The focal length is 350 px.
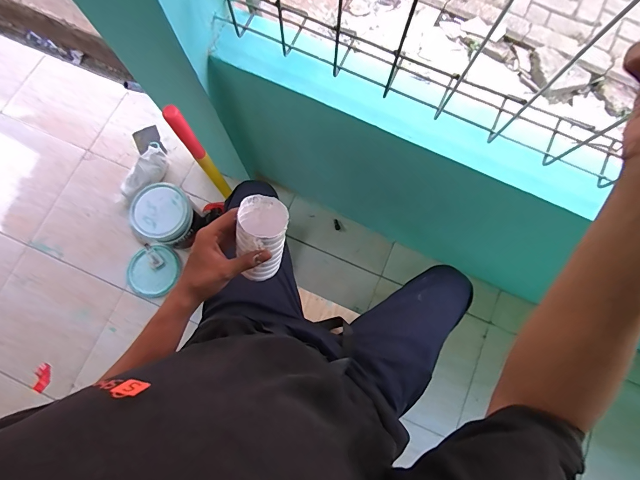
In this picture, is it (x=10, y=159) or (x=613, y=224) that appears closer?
(x=613, y=224)

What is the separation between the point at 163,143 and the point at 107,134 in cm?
22.8

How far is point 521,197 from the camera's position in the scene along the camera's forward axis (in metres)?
1.021

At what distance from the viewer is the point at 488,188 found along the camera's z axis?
1.058 meters

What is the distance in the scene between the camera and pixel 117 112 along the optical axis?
129.7 cm

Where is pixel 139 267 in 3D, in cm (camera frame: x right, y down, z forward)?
(-60.6, 9.3, 116.2)

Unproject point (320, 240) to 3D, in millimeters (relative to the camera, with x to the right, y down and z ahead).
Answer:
(2, 1, 1230)

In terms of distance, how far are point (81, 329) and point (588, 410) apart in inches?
51.94

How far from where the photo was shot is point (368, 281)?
1206mm

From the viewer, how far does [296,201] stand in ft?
4.068

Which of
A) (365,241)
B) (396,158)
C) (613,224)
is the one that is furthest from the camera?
(365,241)

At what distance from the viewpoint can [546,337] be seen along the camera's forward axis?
0.311m

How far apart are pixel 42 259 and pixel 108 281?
23.2 centimetres

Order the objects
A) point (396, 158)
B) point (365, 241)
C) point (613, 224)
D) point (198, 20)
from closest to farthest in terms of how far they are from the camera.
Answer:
point (613, 224), point (198, 20), point (396, 158), point (365, 241)

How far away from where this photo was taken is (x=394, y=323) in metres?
0.674

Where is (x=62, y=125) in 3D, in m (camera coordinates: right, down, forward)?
(-0.965, -0.430, 1.296)

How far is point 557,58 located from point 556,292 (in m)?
1.840

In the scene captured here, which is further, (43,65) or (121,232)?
(43,65)

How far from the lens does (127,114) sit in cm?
130.1

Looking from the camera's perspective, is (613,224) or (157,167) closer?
(613,224)

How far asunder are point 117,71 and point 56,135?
464mm

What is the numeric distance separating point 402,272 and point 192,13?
94.9 centimetres

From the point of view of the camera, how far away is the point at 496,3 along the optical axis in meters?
1.696
